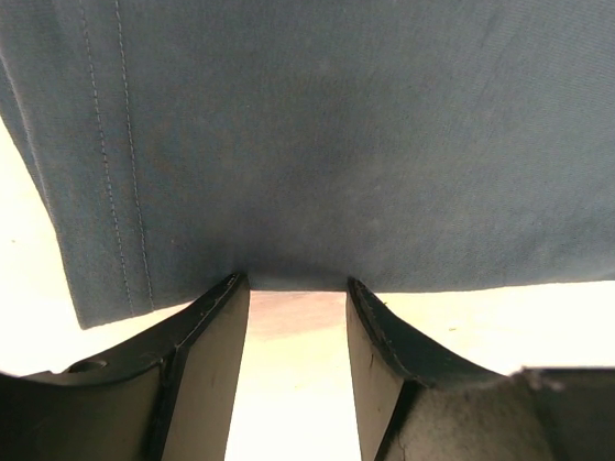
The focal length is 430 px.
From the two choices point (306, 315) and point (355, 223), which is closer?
point (355, 223)

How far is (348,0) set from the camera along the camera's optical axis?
9.3 cm

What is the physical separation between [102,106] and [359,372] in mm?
89

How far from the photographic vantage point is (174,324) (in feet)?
0.324

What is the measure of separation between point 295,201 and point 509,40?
0.228ft

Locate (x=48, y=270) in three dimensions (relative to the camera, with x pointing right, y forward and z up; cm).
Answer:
(-8.4, 13.9, -1.3)

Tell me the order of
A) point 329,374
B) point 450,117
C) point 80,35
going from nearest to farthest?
point 80,35
point 450,117
point 329,374

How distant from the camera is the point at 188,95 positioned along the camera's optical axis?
10.4 centimetres

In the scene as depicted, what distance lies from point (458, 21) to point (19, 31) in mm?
94

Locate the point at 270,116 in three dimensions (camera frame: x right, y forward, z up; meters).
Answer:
(-0.009, 0.110, 0.029)

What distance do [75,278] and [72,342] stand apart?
0.163 feet

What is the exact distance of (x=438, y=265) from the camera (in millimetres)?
154

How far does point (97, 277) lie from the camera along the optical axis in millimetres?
127

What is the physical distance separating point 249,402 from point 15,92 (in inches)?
6.22

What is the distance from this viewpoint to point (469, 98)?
11.5 cm

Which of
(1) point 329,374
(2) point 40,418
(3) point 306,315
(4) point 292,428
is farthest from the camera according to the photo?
(4) point 292,428

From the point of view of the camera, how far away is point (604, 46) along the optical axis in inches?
4.39

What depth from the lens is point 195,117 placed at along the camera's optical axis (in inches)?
4.24

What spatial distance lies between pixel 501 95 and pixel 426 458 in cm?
9.6

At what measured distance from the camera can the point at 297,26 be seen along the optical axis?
3.79 inches

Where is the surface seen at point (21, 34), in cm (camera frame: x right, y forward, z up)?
(-5.8, 8.7, 3.9)

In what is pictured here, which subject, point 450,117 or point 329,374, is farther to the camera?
point 329,374

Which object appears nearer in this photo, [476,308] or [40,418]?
[40,418]
